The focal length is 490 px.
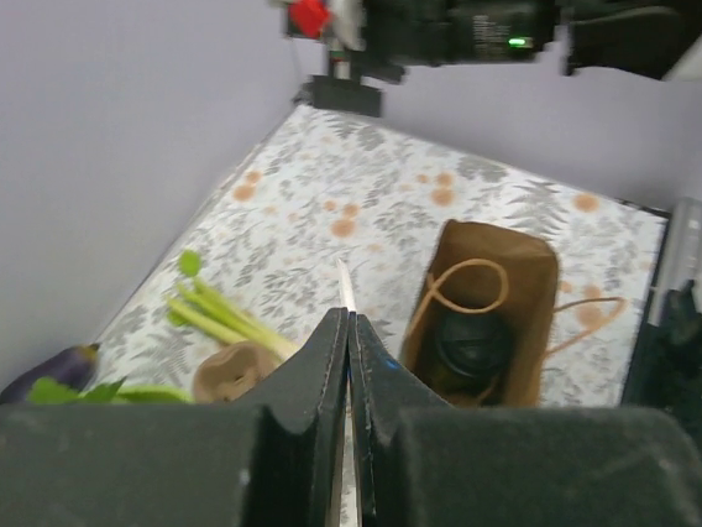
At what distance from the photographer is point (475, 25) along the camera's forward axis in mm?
294

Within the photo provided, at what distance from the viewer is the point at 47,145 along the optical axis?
1.925ft

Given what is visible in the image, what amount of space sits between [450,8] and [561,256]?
0.558 metres

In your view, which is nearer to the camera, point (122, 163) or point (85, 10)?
point (85, 10)

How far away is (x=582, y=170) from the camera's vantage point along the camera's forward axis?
2.754 feet

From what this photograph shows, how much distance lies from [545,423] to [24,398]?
0.754 meters

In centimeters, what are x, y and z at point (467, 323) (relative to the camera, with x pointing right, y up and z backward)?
(13.1, -6.7, -54.4)

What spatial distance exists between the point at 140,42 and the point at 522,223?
631mm

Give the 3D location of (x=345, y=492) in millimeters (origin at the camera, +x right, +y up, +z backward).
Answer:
(-1, -50, -105)

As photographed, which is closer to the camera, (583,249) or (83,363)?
(83,363)

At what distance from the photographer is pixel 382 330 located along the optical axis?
715 millimetres

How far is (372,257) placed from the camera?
0.787m

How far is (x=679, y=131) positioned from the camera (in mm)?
722

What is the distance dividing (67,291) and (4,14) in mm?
354

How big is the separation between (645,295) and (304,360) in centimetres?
75.9

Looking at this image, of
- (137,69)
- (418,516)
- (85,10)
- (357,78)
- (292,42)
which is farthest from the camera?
(292,42)

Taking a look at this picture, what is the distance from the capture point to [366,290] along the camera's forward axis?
755 millimetres

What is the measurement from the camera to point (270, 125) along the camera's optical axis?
0.980m

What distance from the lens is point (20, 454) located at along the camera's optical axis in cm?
3.2

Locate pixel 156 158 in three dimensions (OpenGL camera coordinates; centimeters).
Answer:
(-30.1, 16.1, -74.8)

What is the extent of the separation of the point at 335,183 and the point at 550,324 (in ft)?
1.770

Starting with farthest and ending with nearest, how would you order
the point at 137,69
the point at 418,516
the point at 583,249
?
the point at 583,249 → the point at 137,69 → the point at 418,516

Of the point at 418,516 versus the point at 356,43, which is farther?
the point at 356,43
